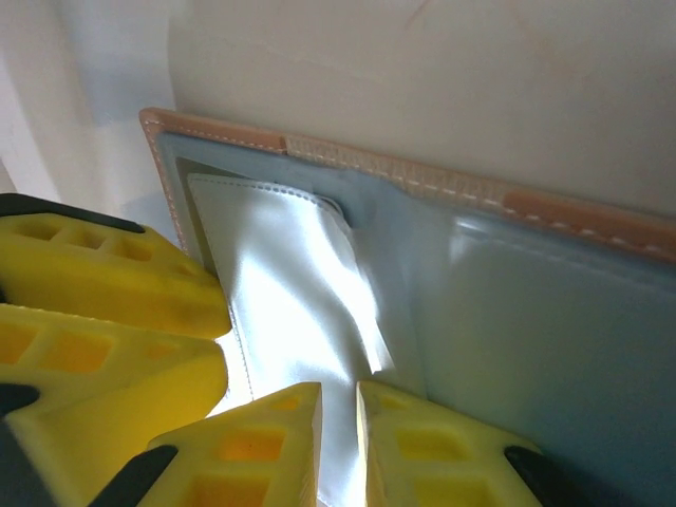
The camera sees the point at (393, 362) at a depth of 3.1 in.
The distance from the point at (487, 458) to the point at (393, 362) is 0.9 in.
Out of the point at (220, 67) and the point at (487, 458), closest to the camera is the point at (487, 458).
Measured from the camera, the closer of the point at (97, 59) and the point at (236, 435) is the point at (236, 435).
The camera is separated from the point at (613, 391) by 2.0 in.
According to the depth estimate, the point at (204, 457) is 2.4 in from the camera.
